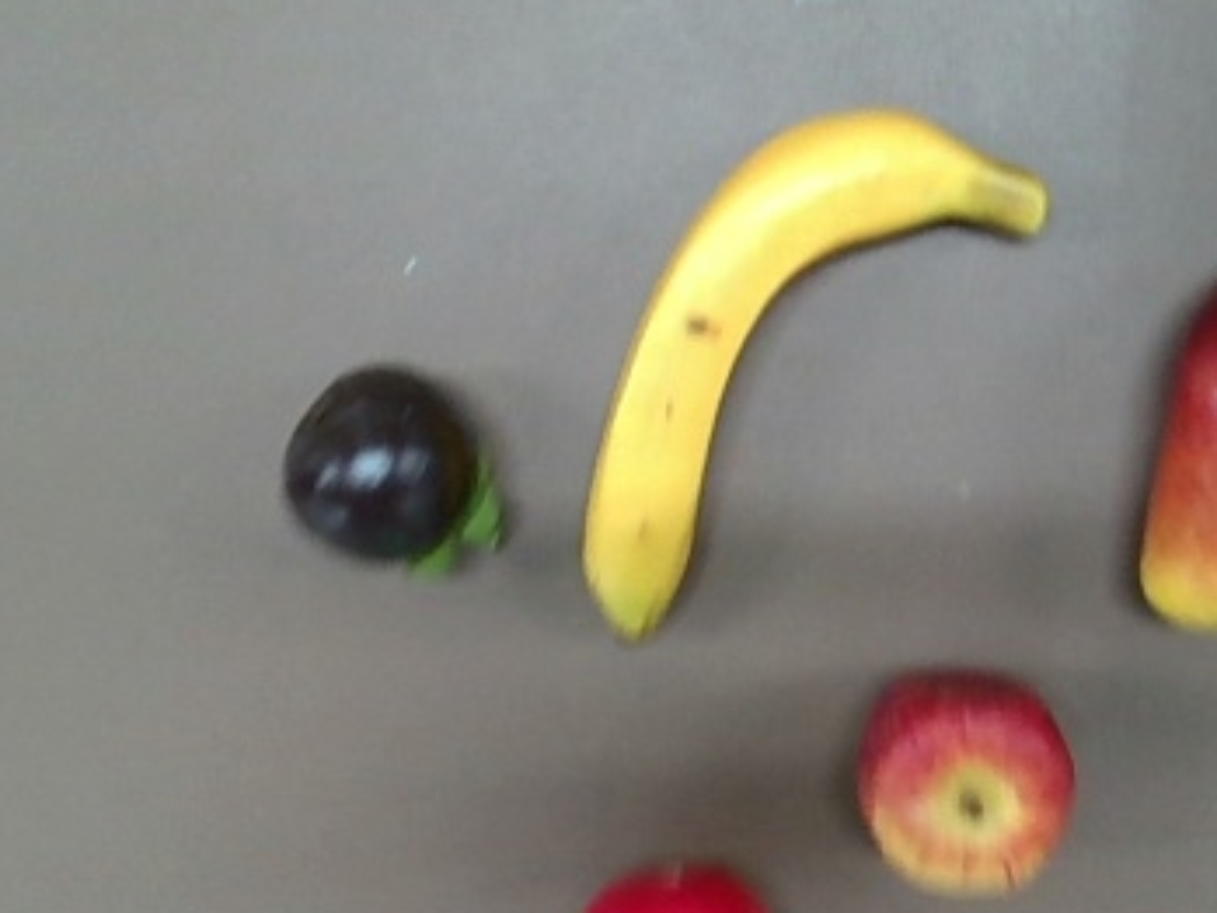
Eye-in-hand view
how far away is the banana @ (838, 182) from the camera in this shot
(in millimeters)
I'd say 390 millimeters.
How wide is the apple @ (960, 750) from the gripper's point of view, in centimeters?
Approximately 6.6 centimeters.
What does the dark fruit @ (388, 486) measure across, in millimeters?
It measures about 58 millimeters.
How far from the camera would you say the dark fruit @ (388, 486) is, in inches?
About 15.9 inches.
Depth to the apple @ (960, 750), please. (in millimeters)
The apple @ (960, 750) sits about 411 millimeters away.
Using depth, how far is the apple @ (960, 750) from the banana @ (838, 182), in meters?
approx 0.172 meters
